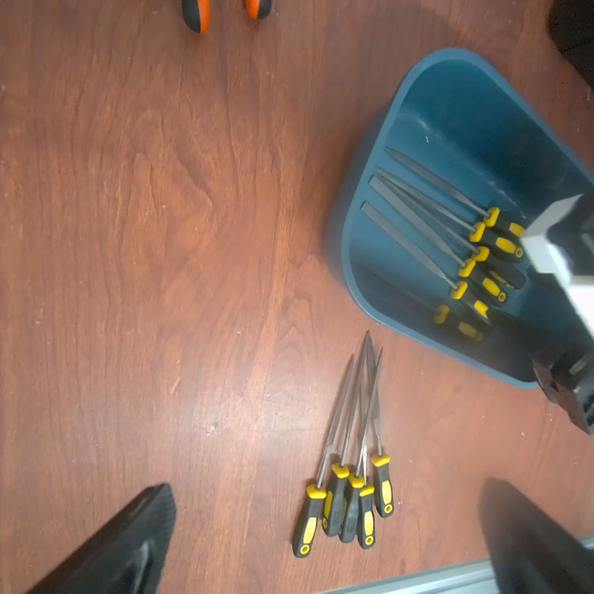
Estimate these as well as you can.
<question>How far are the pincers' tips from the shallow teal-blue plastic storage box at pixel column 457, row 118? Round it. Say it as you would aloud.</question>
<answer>twenty-six centimetres</answer>
